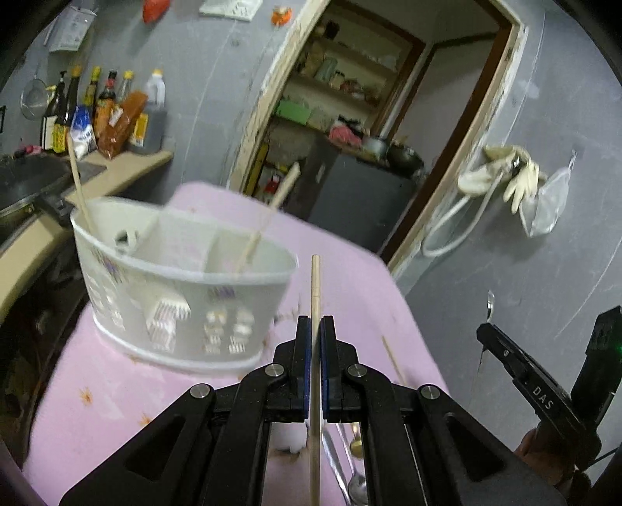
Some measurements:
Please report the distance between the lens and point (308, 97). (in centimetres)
Its depth is about 161.0 cm.
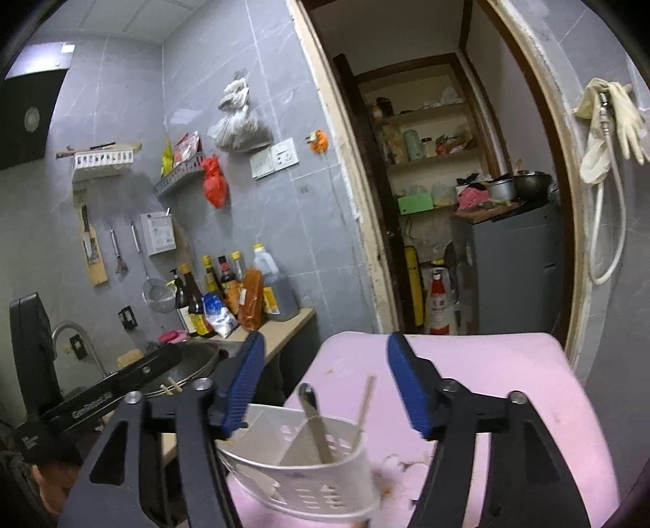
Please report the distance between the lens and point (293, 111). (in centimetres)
Its depth is about 65.6 cm.
